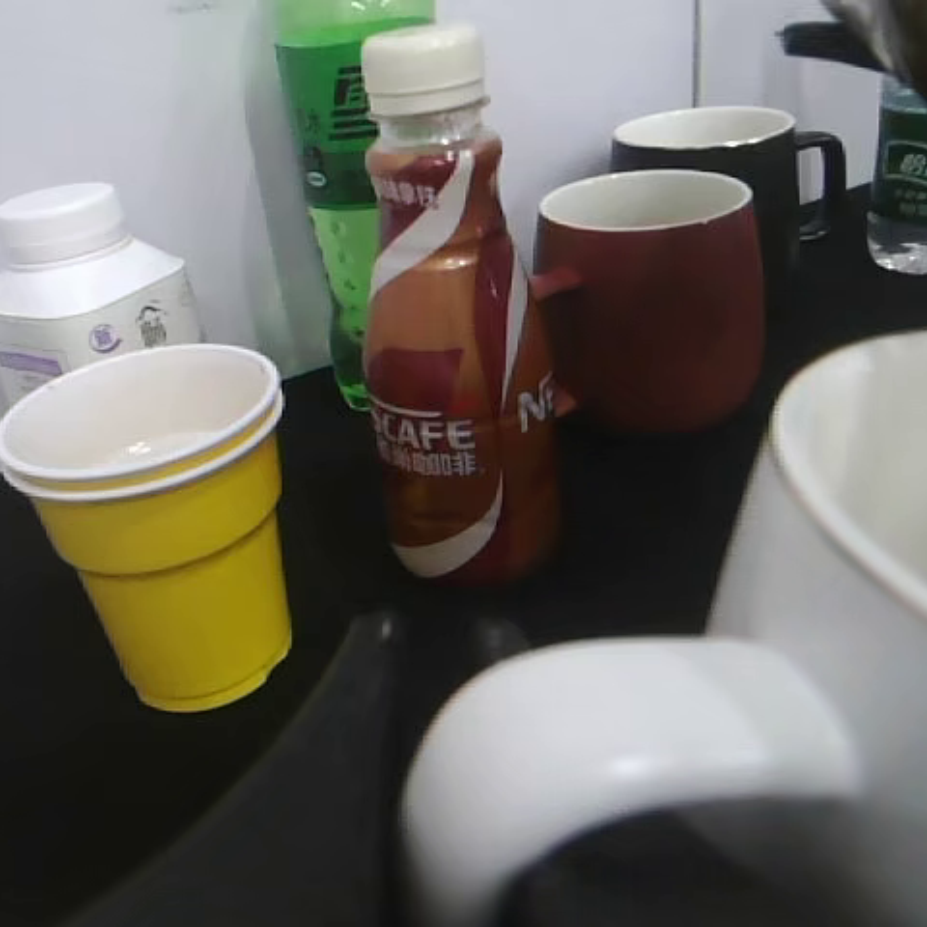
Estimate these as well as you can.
Operator: Give your best guess for how wide the red mug located at x=644, y=290 is. Give it in millimeters. No need to be exact.
Robot: It measures about 78 mm.
Operator: Depth-wise, the Nescafe bottle located at x=450, y=367 or the red mug located at x=644, y=290: which comes first?
Robot: The Nescafe bottle is closer to the camera.
Operator: Quick one: depth of the small white carton located at x=85, y=290 (millimeters)? No need to be exact.
Robot: 292 mm or so.
Operator: How far do you reckon the Nescafe bottle located at x=450, y=367 is from the red mug located at x=644, y=290 (millimeters)? No need to be exact.
Robot: I'd say 108 mm.
